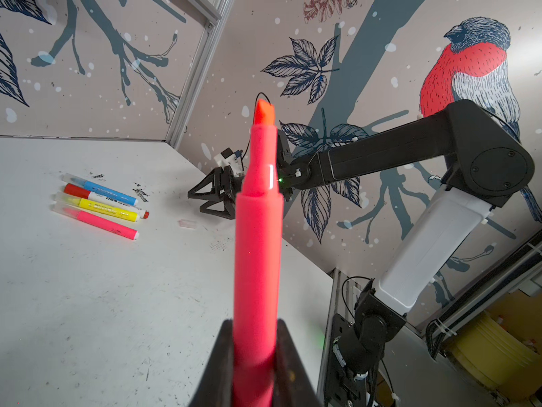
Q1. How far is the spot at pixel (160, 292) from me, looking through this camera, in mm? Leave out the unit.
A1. 345

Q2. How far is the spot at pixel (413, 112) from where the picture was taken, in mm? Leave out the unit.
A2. 591

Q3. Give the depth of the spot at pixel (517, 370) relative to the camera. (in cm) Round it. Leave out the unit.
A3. 60

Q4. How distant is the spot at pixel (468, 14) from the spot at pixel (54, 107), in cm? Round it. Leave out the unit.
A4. 94

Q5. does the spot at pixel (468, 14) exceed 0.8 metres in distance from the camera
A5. No.

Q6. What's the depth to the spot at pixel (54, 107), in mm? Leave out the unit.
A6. 480

